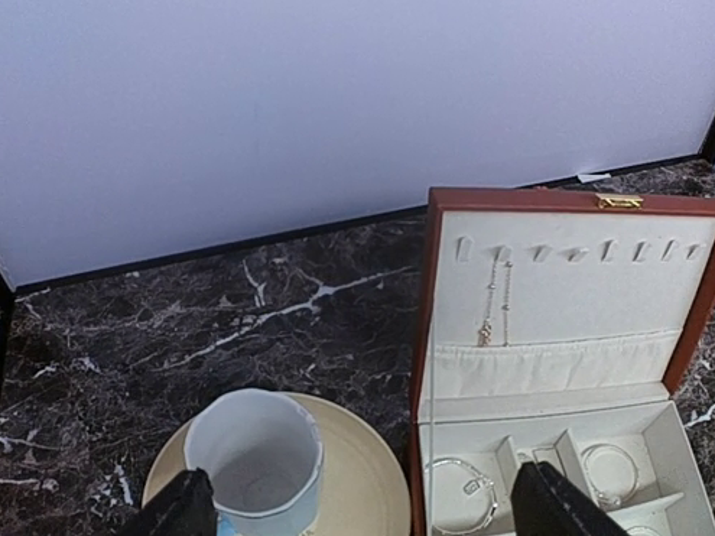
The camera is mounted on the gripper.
[request] How far forward, along the gripper's axis, is the mixed jewelry at <480, 481> from the tips of the jaws? A rough figure will do.
[reply] I'd say 0.18 m.
[request] How far forward, along the gripper's axis, is the jewelry box at <566, 301> from the tips of the jaws? A rough figure will do.
[reply] I'd say 0.21 m.
[request] How far forward, along the gripper's axis, is the cream saucer at <358, 533> from the tips of the jaws? A rough figure will do.
[reply] I'd say 0.14 m.
